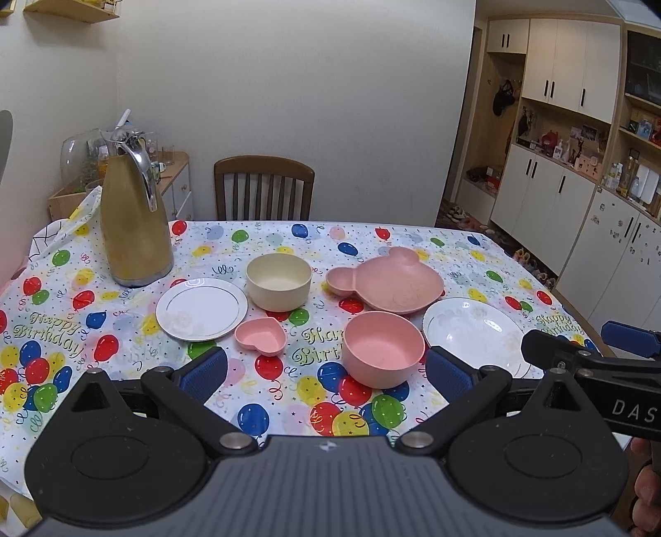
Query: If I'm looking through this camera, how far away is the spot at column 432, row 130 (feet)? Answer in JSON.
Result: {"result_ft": 4.5}
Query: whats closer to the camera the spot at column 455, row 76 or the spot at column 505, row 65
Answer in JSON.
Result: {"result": "spot at column 455, row 76"}
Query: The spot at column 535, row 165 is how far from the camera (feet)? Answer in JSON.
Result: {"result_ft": 6.8}
